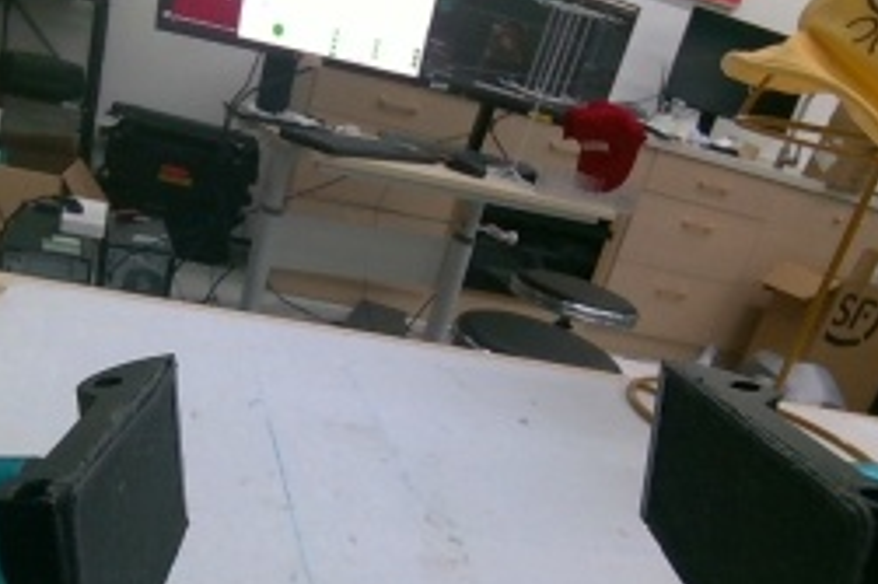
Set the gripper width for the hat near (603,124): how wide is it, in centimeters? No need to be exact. about 13 cm
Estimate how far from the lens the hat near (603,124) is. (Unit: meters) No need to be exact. about 1.72 m
